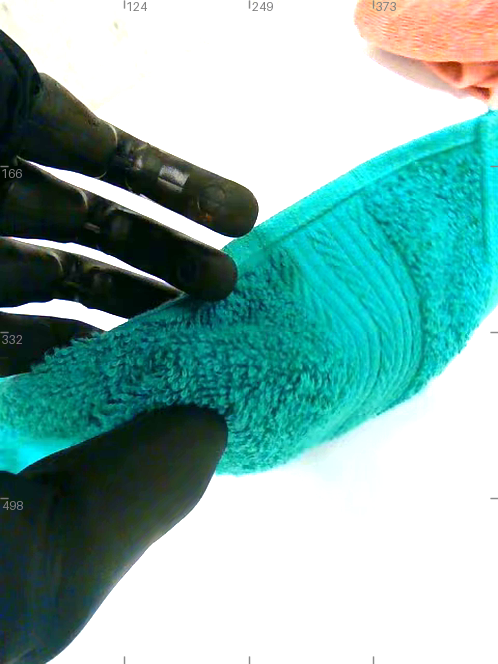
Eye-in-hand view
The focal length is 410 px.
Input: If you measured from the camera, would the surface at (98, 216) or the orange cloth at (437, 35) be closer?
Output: the surface at (98, 216)
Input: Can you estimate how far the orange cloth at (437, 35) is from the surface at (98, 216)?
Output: around 297mm
